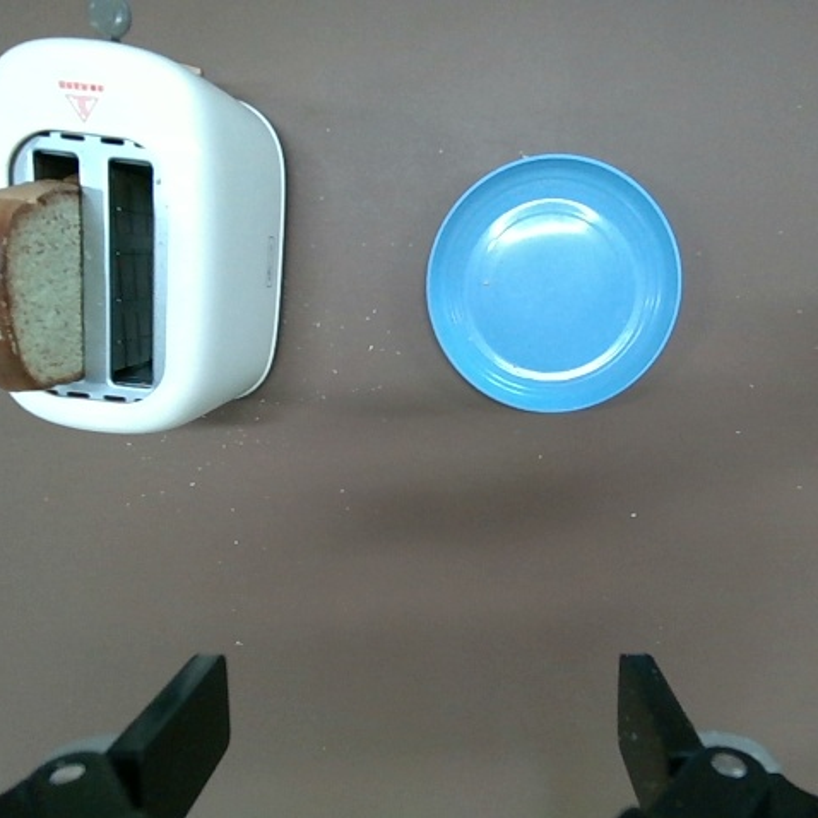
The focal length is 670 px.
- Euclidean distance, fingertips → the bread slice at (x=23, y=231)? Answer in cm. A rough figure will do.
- around 30 cm
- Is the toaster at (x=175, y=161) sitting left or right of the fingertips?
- left
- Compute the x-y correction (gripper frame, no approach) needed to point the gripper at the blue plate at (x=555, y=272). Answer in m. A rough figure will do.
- 0.08 m right and 0.15 m up
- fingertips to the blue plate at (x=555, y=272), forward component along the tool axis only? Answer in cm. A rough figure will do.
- around 38 cm
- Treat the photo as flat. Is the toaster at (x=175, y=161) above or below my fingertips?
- above
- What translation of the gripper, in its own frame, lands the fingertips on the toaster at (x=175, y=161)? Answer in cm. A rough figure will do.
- 15 cm left, 19 cm up and 22 cm forward
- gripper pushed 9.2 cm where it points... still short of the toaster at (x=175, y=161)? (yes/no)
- yes
